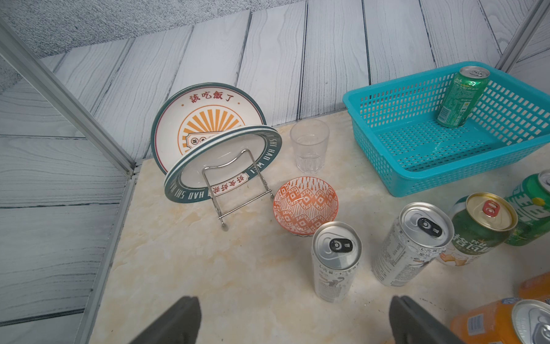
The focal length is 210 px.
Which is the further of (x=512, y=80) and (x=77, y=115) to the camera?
(x=77, y=115)

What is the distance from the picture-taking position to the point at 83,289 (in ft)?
1.319

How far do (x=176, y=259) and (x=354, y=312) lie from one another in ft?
1.043

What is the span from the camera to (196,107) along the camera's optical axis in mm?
347

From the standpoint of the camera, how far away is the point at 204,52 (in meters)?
0.478

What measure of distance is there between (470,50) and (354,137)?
1.424 feet

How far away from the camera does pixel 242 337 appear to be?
0.956ft

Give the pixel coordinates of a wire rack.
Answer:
(234,187)

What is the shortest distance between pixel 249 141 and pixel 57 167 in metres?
0.390

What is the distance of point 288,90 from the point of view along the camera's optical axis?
563 mm

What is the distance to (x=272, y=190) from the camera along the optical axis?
1.481 feet

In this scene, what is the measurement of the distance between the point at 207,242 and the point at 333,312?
0.250 metres

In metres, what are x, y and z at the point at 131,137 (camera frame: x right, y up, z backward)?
(-0.367, 0.081, -0.564)

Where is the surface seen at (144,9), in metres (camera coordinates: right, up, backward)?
(-0.238, 0.279, -0.415)

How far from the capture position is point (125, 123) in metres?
0.539

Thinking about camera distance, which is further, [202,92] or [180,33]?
[180,33]

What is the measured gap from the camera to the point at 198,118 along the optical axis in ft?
1.181

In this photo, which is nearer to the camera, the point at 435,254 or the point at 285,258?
the point at 435,254
